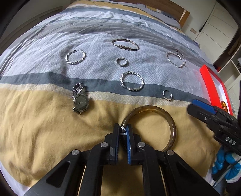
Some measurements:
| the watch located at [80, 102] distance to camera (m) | 0.109 |
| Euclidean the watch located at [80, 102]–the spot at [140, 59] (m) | 0.148 |
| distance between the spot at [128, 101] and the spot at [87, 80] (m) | 0.069 |
